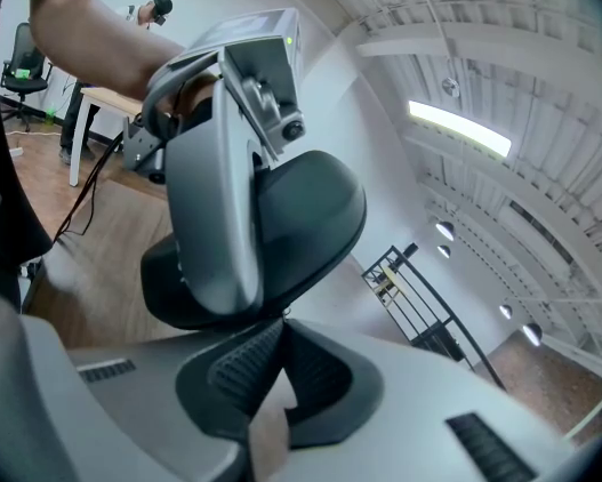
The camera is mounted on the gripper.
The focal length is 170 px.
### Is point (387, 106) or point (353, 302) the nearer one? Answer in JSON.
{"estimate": "point (353, 302)"}

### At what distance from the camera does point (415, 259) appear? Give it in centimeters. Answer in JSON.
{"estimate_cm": 594}

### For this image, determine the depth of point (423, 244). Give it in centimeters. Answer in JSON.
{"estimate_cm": 586}

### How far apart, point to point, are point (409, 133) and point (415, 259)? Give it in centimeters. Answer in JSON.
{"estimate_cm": 481}

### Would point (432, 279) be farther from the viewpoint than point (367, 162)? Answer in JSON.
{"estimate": true}

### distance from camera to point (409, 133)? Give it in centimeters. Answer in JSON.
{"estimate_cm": 267}

